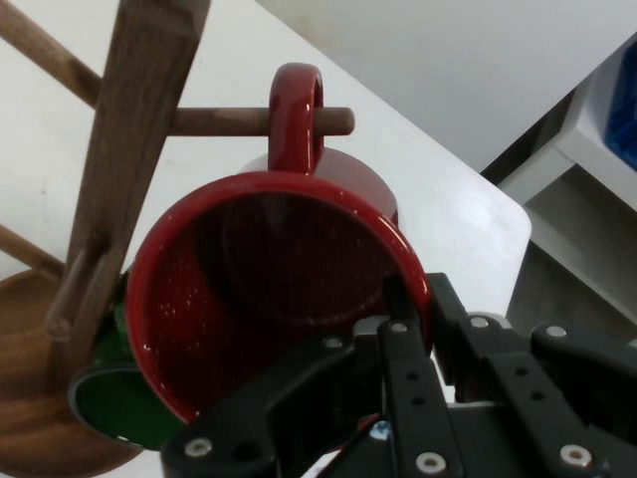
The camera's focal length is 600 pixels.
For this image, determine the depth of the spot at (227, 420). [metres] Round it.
0.12
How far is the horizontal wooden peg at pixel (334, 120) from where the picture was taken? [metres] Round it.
0.20
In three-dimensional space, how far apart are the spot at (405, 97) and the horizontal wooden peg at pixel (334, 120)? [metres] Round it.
0.93
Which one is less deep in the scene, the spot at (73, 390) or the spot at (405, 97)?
spot at (73, 390)
